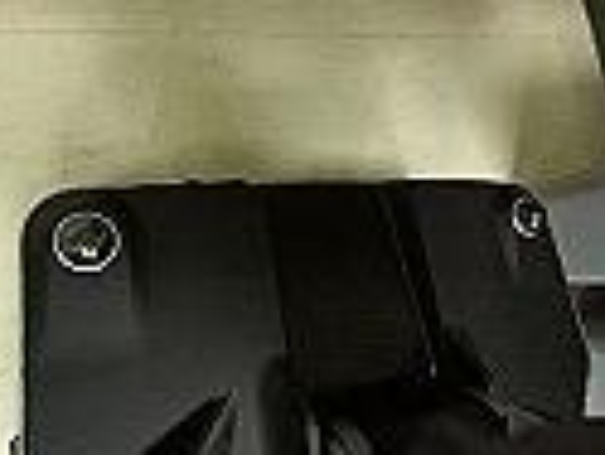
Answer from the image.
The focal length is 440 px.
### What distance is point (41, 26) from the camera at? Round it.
~0.70 meters

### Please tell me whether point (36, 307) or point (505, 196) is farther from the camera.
point (505, 196)

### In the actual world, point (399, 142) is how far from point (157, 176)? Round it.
~0.50 meters

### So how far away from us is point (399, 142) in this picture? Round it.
~0.93 meters

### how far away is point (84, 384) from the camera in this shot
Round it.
~0.38 meters

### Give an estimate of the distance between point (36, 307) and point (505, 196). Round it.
~0.56 meters

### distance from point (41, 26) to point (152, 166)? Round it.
~0.28 meters

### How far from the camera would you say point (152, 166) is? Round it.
~0.73 meters

